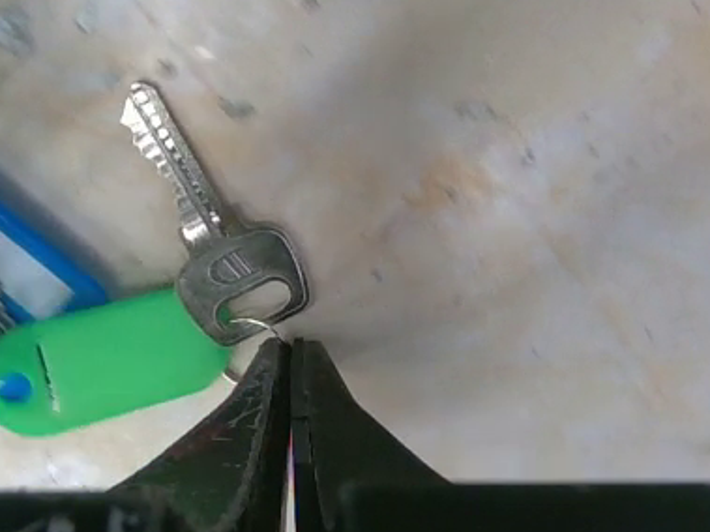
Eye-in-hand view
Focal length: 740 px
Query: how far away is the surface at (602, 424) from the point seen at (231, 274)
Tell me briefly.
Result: roughly 8.4 centimeters
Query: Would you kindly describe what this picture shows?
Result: The picture shows a metal key with a green plastic tag near the tips of dark gripper jaws, with part of a blue tag at the left edge, all on a pale mottled surface.
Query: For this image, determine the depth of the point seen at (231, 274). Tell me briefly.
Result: 14.1 centimeters from the camera.
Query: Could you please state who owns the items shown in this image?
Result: I cannot tell who owns them from a photograph.
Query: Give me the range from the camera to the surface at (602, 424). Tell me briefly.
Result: Roughly 15.8 centimeters from the viewpoint.
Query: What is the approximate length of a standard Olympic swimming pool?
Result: Fifty metres.
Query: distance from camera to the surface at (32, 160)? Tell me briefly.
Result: About 13.7 centimeters.
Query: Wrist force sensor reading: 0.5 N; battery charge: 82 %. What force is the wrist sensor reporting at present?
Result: The wrist sensor is reporting a force of 0.5 N.
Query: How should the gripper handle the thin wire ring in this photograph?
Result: It should hold the ring with a light but secure grip so that the thin wire does not bend or slip.
